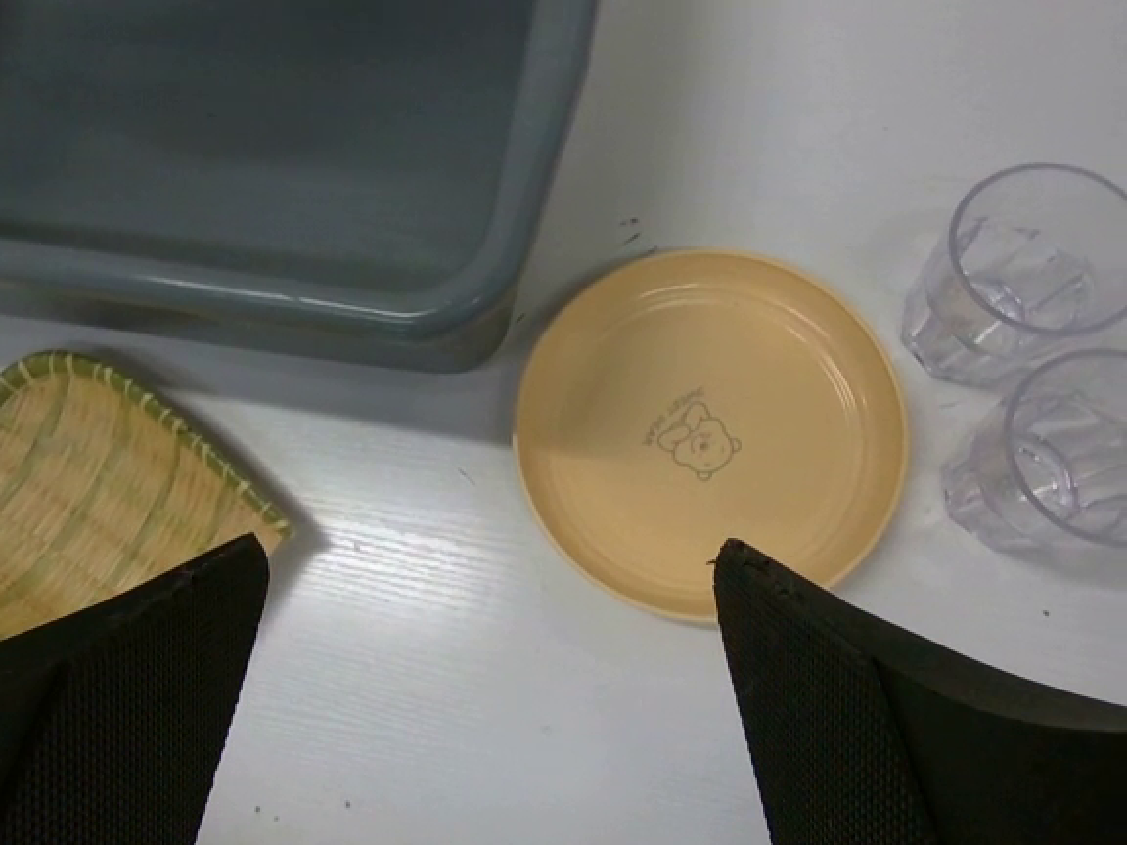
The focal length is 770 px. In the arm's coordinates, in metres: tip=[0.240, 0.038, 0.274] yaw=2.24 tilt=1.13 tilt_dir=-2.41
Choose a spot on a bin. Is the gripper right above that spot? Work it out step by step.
Bin: at (267, 288)
Spot straight below the gripper: (578, 620)
Offset right in the image ≈ -0.113 m
Offset up in the image ≈ 0.124 m
Image right, in the arm's axes = (cos(yaw), sin(yaw)) = (cos(2.24), sin(2.24)) = (-0.620, 0.784)
Image up, in the arm's axes = (-sin(yaw), cos(yaw)) = (-0.784, -0.620)
Move = offset right × image right + offset up × image up = -0.113 × (-0.620, 0.784) + 0.124 × (-0.784, -0.620) = (-0.027, -0.165) m
New position = tip + move = (0.240, 0.038) + (-0.027, -0.165) = (0.213, -0.127) m
Length of the move = √((-0.027)² + (-0.165)²) = 0.167 m
Lined up (within 0.02 m)? 0.167 ≥ 0.02, so no
